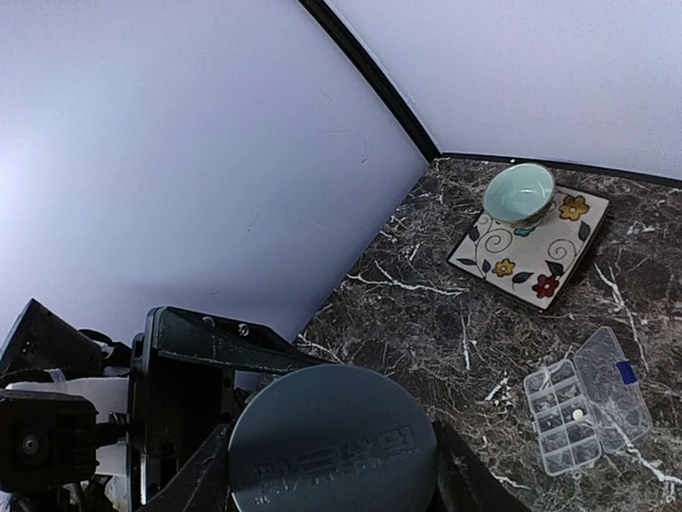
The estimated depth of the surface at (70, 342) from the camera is 180 millimeters.
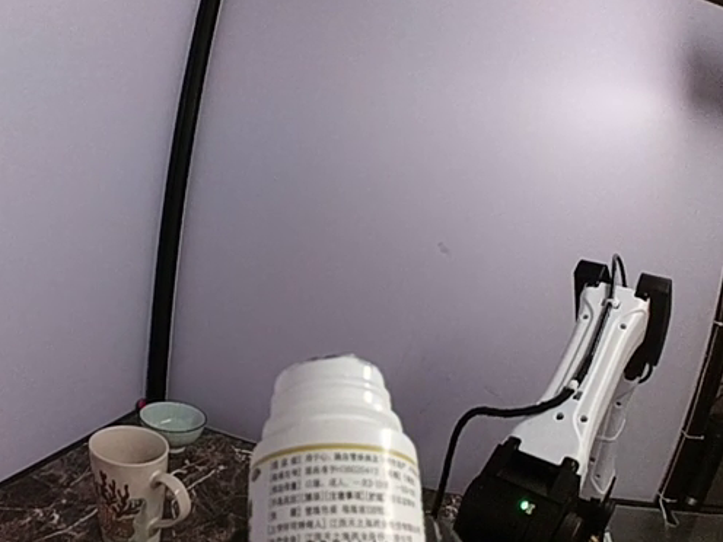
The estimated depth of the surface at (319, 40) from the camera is 825 millimeters.
